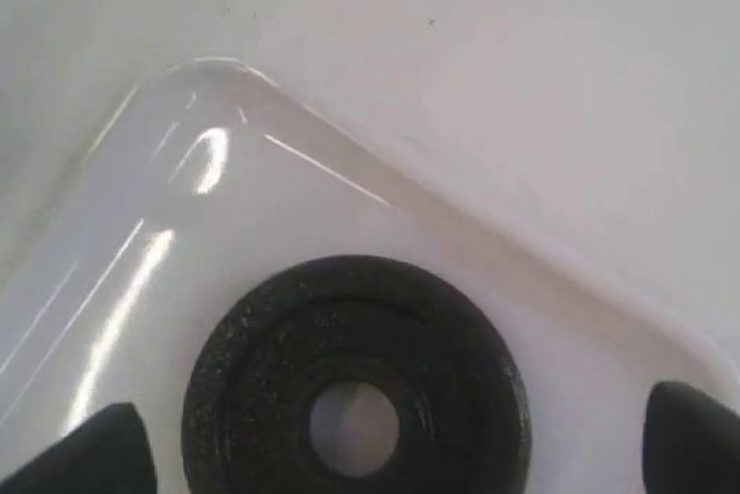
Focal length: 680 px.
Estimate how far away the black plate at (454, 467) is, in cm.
18.0
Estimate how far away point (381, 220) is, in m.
0.20
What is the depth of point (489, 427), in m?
0.17
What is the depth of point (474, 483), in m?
0.17
